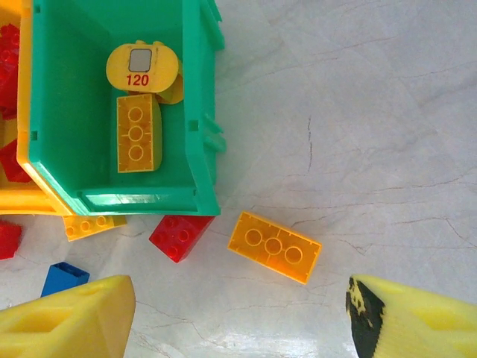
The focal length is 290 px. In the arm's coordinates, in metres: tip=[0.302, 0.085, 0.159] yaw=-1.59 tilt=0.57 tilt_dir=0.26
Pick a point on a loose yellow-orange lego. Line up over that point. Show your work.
Loose yellow-orange lego: at (275, 247)
Where the gripper would land: (269, 241)
Error right in the picture ≈ 0.004 m
Error up in the picture ≈ -0.004 m
Picture right, in the arm's axes = (cos(yaw), sin(yaw)) = (cos(-1.59), sin(-1.59)) = (-0.019, -1.000)
Picture up, in the arm's axes = (-sin(yaw), cos(yaw)) = (1.000, -0.019)
Move = error right * picture right + error up * picture up = 0.004 * (-0.019, -1.000) + (-0.004) * (1.000, -0.019) = (-0.004, -0.004) m
Goal = tip + move = (0.302, 0.085) + (-0.004, -0.004) = (0.298, 0.081) m
Length of the move = sqrt((-0.004)^2 + (-0.004)^2) = 0.006 m
Already lined up (within 0.02 m)? 0.006 < 0.02, so yes
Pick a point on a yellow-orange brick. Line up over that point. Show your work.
Yellow-orange brick: at (136, 133)
Where the gripper would land: (269, 241)
Error right in the picture ≈ -0.108 m
Error up in the picture ≈ 0.089 m
Picture right, in the arm's axes = (cos(yaw), sin(yaw)) = (cos(-1.59), sin(-1.59)) = (-0.019, -1.000)
Picture up, in the arm's axes = (-sin(yaw), cos(yaw)) = (1.000, -0.019)
Move = error right * picture right + error up * picture up = -0.108 * (-0.019, -1.000) + 0.089 * (1.000, -0.019) = (0.091, 0.106) m
Goal = tip + move = (0.302, 0.085) + (0.091, 0.106) = (0.393, 0.191) m
Length of the move = sqrt(0.091^2 + 0.106^2) = 0.140 m
Already lined up (within 0.02 m)? 0.140 >= 0.02, so no
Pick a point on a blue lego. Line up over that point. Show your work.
Blue lego: at (63, 277)
Where the gripper would land: (269, 241)
Error right in the picture ≈ -0.184 m
Error up in the picture ≈ -0.035 m
Picture right, in the arm's axes = (cos(yaw), sin(yaw)) = (cos(-1.59), sin(-1.59)) = (-0.019, -1.000)
Picture up, in the arm's axes = (-sin(yaw), cos(yaw)) = (1.000, -0.019)
Move = error right * picture right + error up * picture up = -0.184 * (-0.019, -1.000) + (-0.035) * (1.000, -0.019) = (-0.032, 0.185) m
Goal = tip + move = (0.302, 0.085) + (-0.032, 0.185) = (0.270, 0.270) m
Length of the move = sqrt((-0.032)^2 + 0.185^2) = 0.188 m
Already lined up (within 0.02 m)? 0.188 >= 0.02, so no
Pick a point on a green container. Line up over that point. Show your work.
Green container: at (198, 112)
Where the gripper would land: (269, 241)
Error right in the picture ≈ -0.036 m
Error up in the picture ≈ 0.083 m
Picture right, in the arm's axes = (cos(yaw), sin(yaw)) = (cos(-1.59), sin(-1.59)) = (-0.019, -1.000)
Picture up, in the arm's axes = (-sin(yaw), cos(yaw)) = (1.000, -0.019)
Move = error right * picture right + error up * picture up = -0.036 * (-0.019, -1.000) + 0.083 * (1.000, -0.019) = (0.084, 0.034) m
Goal = tip + move = (0.302, 0.085) + (0.084, 0.034) = (0.386, 0.119) m
Length of the move = sqrt(0.084^2 + 0.034^2) = 0.091 m
Already lined up (within 0.02 m)? 0.091 >= 0.02, so no
